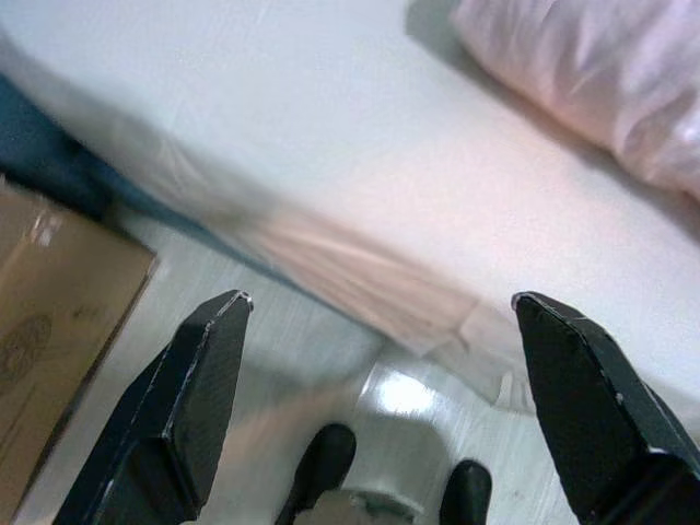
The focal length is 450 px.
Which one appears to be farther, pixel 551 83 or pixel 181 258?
pixel 181 258

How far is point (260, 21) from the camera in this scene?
1.025ft

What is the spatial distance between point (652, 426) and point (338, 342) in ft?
2.095

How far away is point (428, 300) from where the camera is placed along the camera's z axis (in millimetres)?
333

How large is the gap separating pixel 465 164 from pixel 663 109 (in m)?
0.114

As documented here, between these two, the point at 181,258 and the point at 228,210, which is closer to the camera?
the point at 228,210

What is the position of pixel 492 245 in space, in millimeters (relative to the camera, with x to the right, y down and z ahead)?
(92, -10, 292)

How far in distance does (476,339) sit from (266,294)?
0.409 metres

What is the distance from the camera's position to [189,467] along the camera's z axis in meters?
0.072

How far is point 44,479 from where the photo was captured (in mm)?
603

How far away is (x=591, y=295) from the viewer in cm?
29.2

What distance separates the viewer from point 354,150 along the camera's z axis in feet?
0.975

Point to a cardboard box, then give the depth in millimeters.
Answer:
(55,317), 432 millimeters

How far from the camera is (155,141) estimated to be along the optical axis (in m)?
0.326

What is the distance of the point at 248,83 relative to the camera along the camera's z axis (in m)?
0.302

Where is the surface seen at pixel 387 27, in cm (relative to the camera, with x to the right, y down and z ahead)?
(2.4, -16.7, 31.7)

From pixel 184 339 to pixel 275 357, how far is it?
0.614 meters
